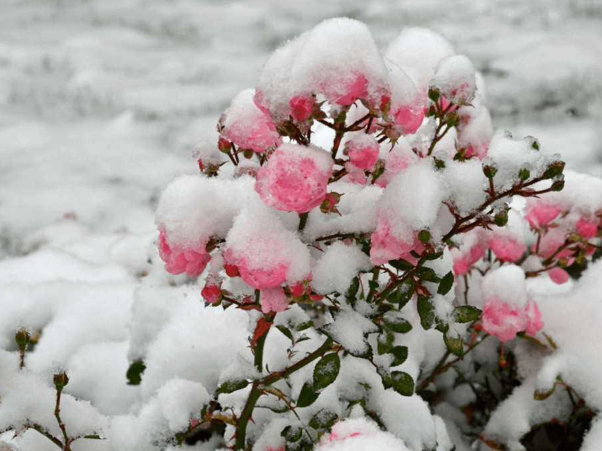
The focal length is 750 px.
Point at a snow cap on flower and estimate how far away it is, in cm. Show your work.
Position in the image: (323, 69)
Edges: (259, 90), (379, 52)
Span in the image = √((379 - 259)² + (90 - 52)²) = 126 px
Actual span ≈ 7.5 cm
Distance from the camera = focal length × actual span / span in the image = 750 × 7.5 / 126 = 44.6 cm
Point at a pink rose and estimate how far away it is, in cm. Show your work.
Position in the image: (295, 178)
Edges: (260, 196), (332, 160)
Span in the image = √((332 - 260)² + (196 - 160)²) = 80 px
Actual span ≈ 4.7 cm
Distance from the camera = focal length × actual span / span in the image = 750 × 4.7 / 80 = 44.1 cm
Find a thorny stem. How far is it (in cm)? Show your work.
Position in the image: (267, 382)
Edges: (234, 450), (326, 337)
Span in the image = √((326 - 234)² + (450 - 337)²) = 146 px
Actual span ≈ 11.0 cm
Distance from the camera = focal length × actual span / span in the image = 750 × 11.0 / 146 = 56.5 cm
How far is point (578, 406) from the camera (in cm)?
70.5
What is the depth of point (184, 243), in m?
0.468
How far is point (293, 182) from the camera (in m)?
0.433
